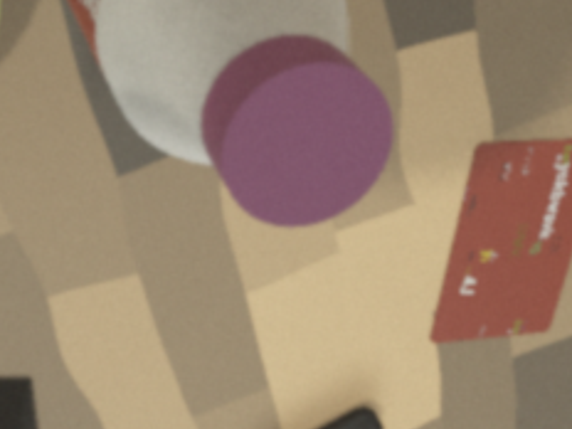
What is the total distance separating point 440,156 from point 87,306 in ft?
0.429

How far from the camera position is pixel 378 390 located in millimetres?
412

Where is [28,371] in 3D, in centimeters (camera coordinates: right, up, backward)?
(-8.7, -5.3, -35.2)

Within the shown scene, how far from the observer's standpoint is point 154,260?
346 millimetres

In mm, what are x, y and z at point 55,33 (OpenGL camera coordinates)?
(-66, 52, -296)

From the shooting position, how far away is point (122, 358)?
362 millimetres

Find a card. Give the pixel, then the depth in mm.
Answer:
(516, 237), 394 mm

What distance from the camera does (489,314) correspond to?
0.409m

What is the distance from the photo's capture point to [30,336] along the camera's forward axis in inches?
13.58

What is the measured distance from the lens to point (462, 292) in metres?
0.399

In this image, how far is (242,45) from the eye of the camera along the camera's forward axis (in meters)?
0.178

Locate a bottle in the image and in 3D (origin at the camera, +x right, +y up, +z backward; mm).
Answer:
(213, 25), at (-13, 33, -182)

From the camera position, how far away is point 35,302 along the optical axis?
1.112 feet
